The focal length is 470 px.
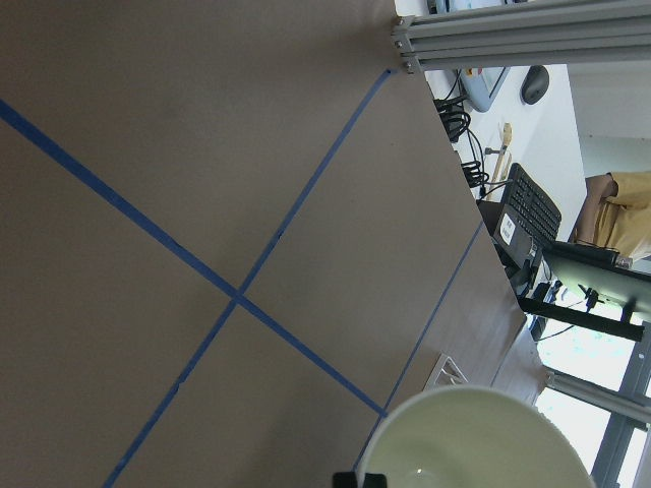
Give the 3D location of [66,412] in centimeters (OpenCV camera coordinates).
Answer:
(-21.5, 13.7, 39.1)

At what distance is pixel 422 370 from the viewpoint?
0.838 metres

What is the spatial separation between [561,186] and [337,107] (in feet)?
3.946

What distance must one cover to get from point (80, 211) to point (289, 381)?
12.84 inches

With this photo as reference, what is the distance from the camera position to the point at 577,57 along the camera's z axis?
47.6cm

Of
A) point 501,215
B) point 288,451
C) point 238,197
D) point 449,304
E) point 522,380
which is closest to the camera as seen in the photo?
point 238,197

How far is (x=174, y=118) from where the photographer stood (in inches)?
16.06

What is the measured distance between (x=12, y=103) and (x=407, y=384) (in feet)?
2.255

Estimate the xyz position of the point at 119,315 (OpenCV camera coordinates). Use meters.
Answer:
(-0.178, 0.059, 0.407)

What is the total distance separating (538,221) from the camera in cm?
135.2

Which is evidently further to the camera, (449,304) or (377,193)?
(449,304)

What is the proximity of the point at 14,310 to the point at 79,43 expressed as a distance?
20.2 centimetres

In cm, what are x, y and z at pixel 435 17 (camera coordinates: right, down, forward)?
(12.9, -27.0, 55.6)

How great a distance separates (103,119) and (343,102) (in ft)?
0.913

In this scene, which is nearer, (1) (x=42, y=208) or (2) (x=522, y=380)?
(1) (x=42, y=208)

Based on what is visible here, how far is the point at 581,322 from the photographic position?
1.215 m

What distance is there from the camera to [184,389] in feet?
1.551

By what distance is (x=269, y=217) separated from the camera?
0.508m

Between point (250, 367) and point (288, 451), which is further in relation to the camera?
point (288, 451)

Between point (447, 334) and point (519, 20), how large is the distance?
0.562 meters

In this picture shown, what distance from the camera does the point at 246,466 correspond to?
560 mm

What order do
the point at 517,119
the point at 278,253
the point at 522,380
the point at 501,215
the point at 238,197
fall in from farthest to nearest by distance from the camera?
the point at 522,380, the point at 517,119, the point at 501,215, the point at 278,253, the point at 238,197

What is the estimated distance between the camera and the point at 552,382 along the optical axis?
4.595ft
